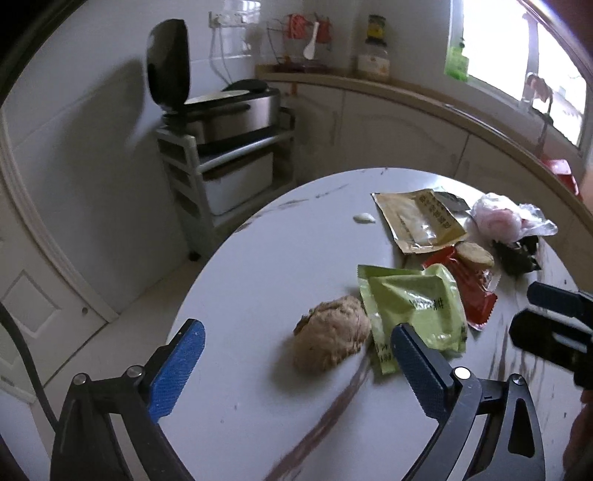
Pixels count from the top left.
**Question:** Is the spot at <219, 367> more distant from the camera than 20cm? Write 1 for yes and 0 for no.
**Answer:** 0

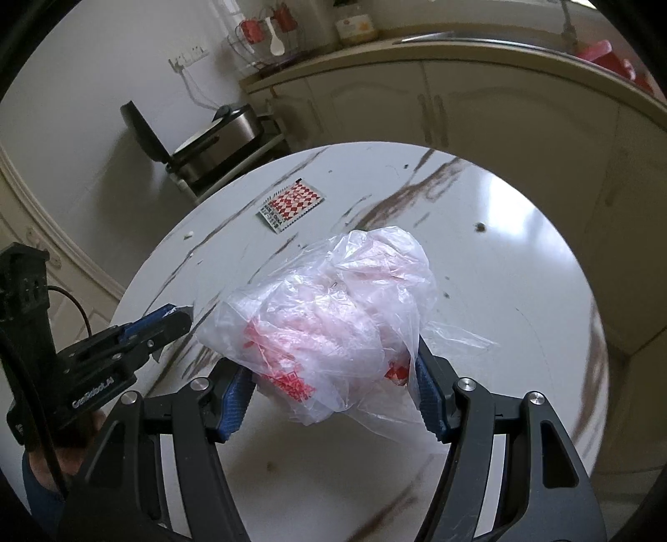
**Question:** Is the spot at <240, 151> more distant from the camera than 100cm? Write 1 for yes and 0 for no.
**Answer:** 0

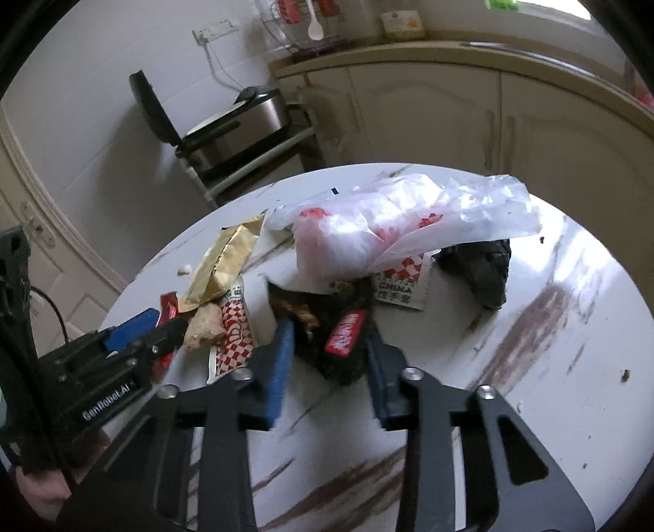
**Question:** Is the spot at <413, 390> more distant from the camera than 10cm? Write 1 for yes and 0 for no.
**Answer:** 0

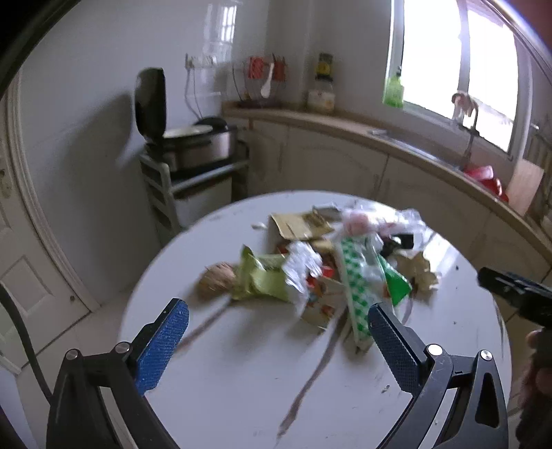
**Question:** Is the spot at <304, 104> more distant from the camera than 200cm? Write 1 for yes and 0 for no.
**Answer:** 0

